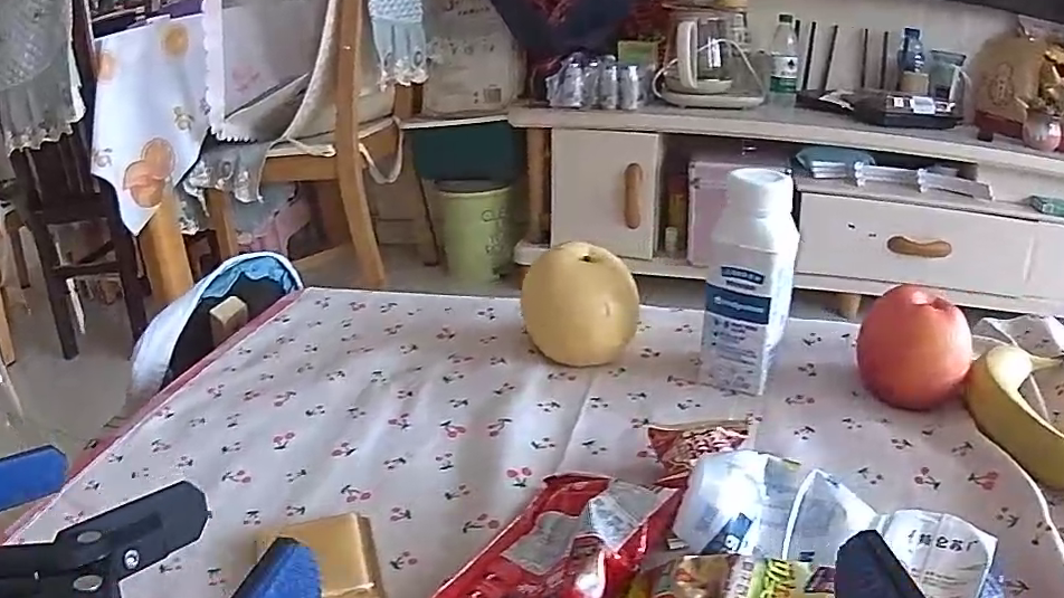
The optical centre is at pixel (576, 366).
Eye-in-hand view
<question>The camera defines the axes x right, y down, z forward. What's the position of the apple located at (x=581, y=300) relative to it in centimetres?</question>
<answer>(-0.1, -3.6, 44.0)</answer>
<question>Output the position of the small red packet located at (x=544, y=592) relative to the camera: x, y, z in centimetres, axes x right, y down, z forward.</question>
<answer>(-1.6, 9.8, 27.4)</answer>
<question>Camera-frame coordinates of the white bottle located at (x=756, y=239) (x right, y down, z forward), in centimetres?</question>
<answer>(10.0, -6.8, 38.9)</answer>
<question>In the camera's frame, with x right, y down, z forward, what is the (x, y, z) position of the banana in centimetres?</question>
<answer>(25.1, 3.6, 35.5)</answer>
